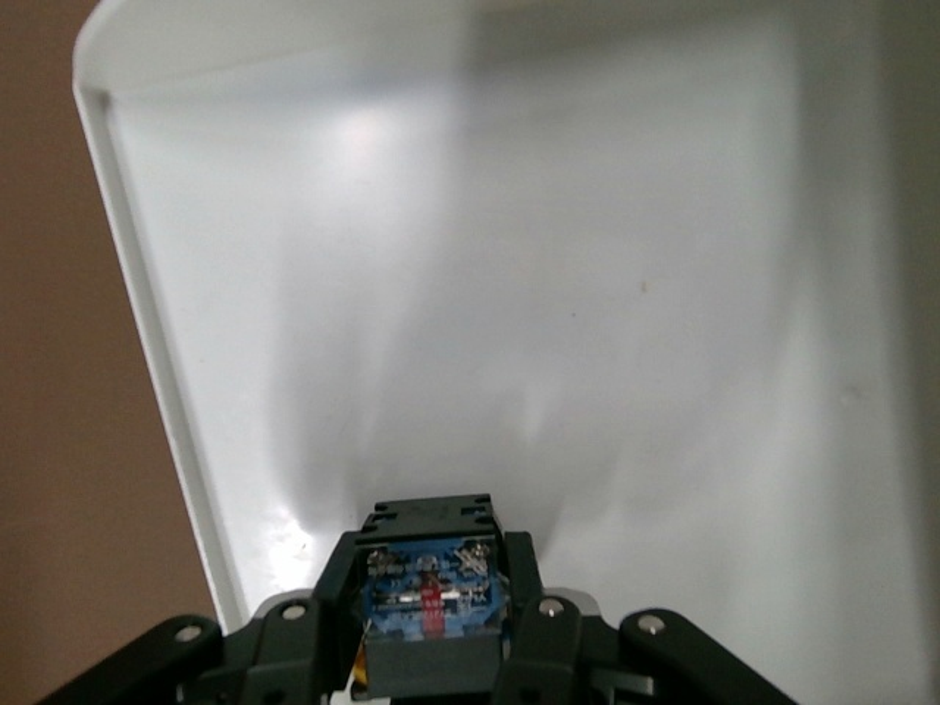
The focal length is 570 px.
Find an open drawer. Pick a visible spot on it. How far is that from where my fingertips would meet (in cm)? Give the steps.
Where the fingertips would meet: at (435, 561), depth ~ 16.4 cm
Open drawer: at (485, 248), depth ~ 17.7 cm
Forward = object depth - fingertip depth = 17.7 - 16.4 = 1.3 cm
Right of the fingertips ~ 1.5 cm
Down from the fingertips ~ -9.3 cm
Total distance = sqrt(forward**2 + right**2 + down**2) = sqrt(1.3**2 + 1.5**2 + (-9.3)**2) = 9.5 cm
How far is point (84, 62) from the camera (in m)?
0.156
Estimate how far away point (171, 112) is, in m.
0.169
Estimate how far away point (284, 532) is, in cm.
18.8
